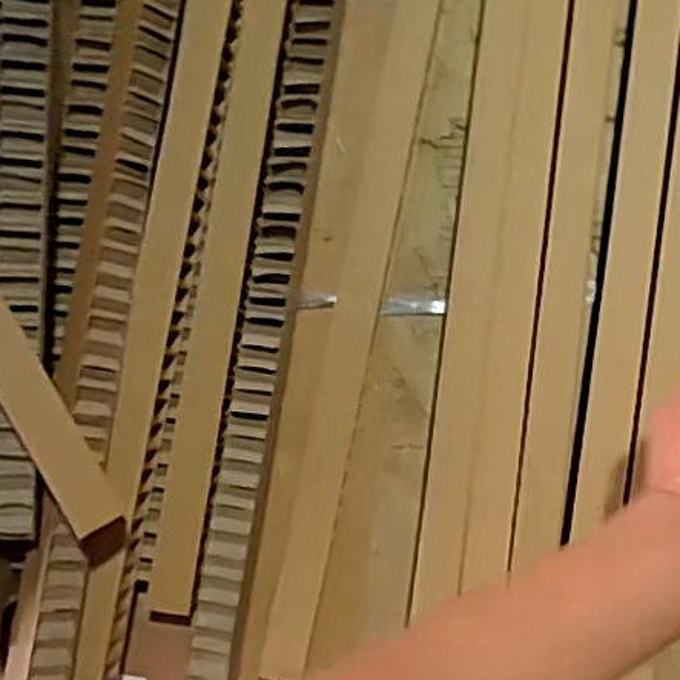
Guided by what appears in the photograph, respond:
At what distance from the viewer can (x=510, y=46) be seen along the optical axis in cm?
53.2

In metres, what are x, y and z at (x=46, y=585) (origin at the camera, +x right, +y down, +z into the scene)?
(-0.150, 0.127, 0.489)

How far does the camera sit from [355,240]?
0.541 meters

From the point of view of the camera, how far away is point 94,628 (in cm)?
50.4

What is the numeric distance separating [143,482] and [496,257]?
24.0 cm

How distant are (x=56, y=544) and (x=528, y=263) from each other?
0.298m

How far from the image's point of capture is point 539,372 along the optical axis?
0.507 m

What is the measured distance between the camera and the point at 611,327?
0.506m

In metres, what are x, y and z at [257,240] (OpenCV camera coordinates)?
(-0.049, -0.060, 0.553)

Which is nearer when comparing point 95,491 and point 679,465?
point 679,465

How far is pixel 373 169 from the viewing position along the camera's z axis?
1.784 ft

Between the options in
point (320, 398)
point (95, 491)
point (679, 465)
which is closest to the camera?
point (679, 465)

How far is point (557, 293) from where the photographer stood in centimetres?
50.9

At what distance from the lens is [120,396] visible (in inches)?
20.64

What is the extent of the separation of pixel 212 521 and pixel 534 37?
0.340 metres

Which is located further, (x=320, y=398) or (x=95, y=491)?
(x=320, y=398)

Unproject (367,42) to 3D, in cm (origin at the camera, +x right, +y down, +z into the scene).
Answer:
(1.7, -18.5, 56.0)

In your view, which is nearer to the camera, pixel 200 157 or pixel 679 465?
pixel 679 465

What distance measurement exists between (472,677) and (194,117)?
0.357 metres

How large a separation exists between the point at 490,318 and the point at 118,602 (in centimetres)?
25.8

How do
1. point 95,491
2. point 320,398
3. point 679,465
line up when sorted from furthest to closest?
point 320,398, point 95,491, point 679,465

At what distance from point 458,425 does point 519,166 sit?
155 millimetres

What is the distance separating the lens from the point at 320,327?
0.532 meters
